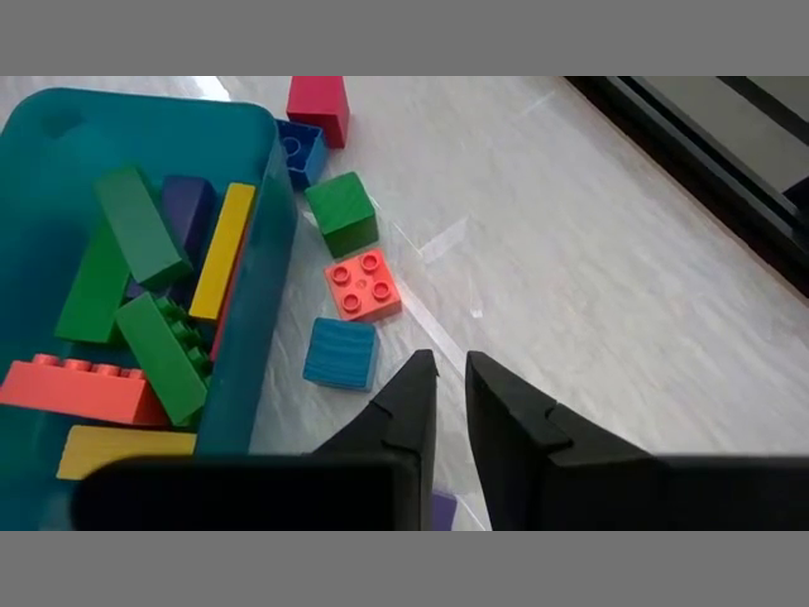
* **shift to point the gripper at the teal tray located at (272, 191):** Left 7.3 centimeters and up 3.7 centimeters
